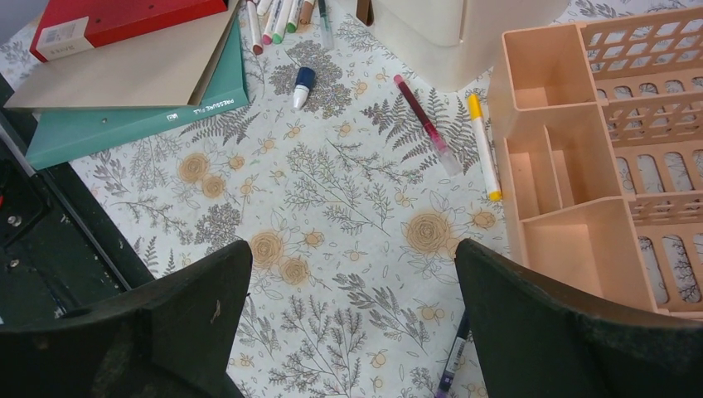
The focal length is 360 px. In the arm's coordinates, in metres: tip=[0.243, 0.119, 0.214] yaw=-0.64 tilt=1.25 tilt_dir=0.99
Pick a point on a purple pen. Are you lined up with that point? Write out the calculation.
Purple pen: pixel (452, 365)
Going straight down, the gripper lands at: (396, 301)
Gap right in the image ≈ 0.046 m
Gap up in the image ≈ -0.055 m
Image right, in the arm's axes = (cos(yaw), sin(yaw)) = (cos(-0.64), sin(-0.64)) = (0.802, -0.597)
Image up, in the arm's axes = (-sin(yaw), cos(yaw)) = (0.597, 0.802)
Move = gap right × image right + gap up × image up = 0.046 × (0.802, -0.597) + (-0.055) × (0.597, 0.802) = (0.004, -0.072) m
Target = tip + move = (0.243, 0.119) + (0.004, -0.072) = (0.247, 0.047) m
Distance to move = √(0.004² + (-0.072)²) = 0.072 m
Lined up (within 0.02 m)? 0.072 ≥ 0.02, so no
